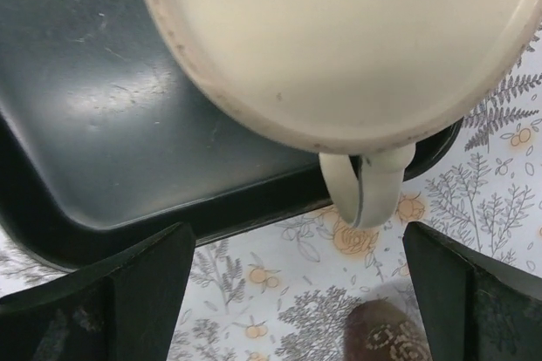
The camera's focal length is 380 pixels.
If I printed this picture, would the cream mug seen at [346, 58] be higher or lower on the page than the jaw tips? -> higher
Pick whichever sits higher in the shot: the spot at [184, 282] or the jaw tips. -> the jaw tips
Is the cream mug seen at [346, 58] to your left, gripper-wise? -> no
